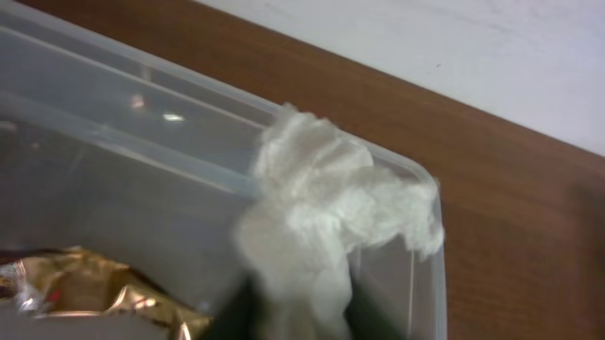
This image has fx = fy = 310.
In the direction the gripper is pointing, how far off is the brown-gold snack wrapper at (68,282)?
5.9cm
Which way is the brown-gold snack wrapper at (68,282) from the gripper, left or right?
left
